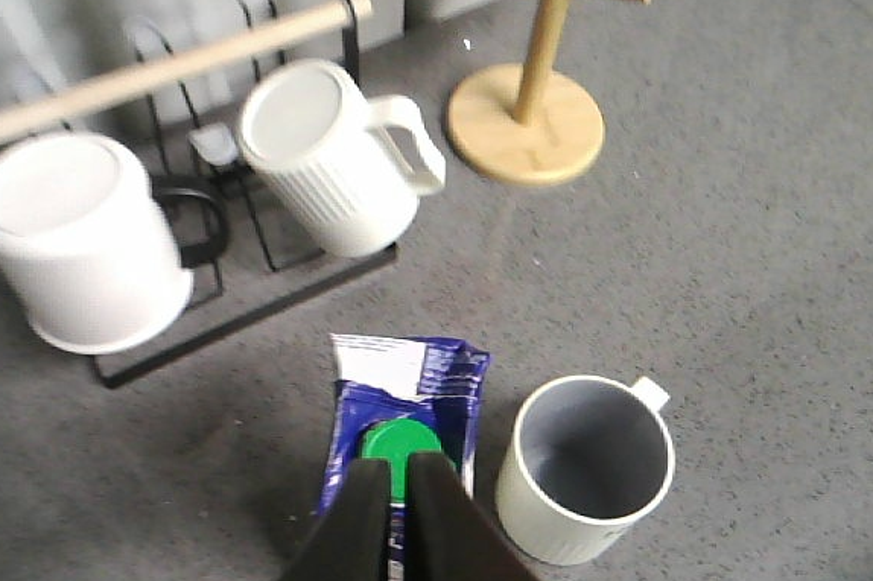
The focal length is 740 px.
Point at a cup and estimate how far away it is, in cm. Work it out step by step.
Position in the image: (587, 467)
Edge pixels: (585, 376), (585, 560)
Apparent size = 560 - 376 = 184 px
True size ≈ 10.7 cm
Depth = focal length × true size / apparent size = 740 × 10.7 / 184 = 43.0 cm
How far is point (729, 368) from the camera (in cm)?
52.8
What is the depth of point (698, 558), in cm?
45.6
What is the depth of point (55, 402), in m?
0.50
